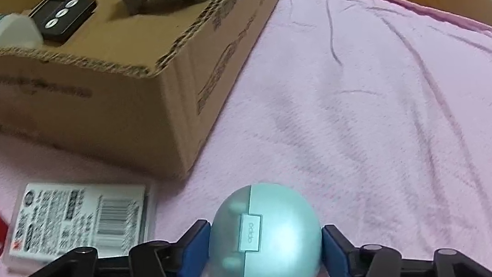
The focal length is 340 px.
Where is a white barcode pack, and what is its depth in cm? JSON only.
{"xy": [81, 216], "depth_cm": 15.3}
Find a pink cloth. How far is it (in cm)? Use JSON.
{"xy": [416, 93], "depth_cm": 22.7}
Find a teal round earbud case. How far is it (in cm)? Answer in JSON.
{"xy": [266, 244], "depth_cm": 11.8}
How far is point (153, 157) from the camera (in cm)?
16.1
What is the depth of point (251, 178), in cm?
18.3
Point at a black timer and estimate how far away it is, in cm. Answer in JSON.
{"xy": [61, 16], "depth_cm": 22.9}
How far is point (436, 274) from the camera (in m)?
0.080
